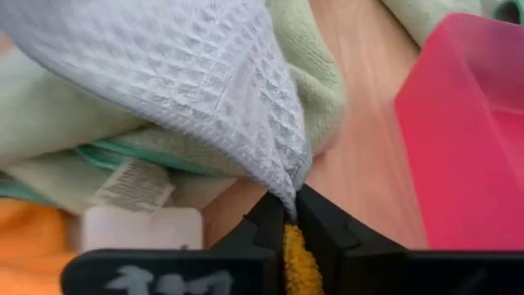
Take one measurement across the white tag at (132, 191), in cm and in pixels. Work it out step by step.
Actual span ≈ 2.2 cm
Edges: (129, 210), (138, 160)
Span in the image = √((138 - 129)² + (210 - 160)²) = 51 px
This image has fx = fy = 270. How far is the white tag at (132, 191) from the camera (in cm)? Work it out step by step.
Depth = focal length × actual span / span in the image = 270 × 2.2 / 51 = 11.6 cm
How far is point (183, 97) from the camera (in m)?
0.08
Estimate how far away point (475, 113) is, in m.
0.13
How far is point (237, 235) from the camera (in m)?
0.06
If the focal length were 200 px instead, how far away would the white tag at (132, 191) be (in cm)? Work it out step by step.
Depth = focal length × actual span / span in the image = 200 × 2.2 / 51 = 8.6 cm
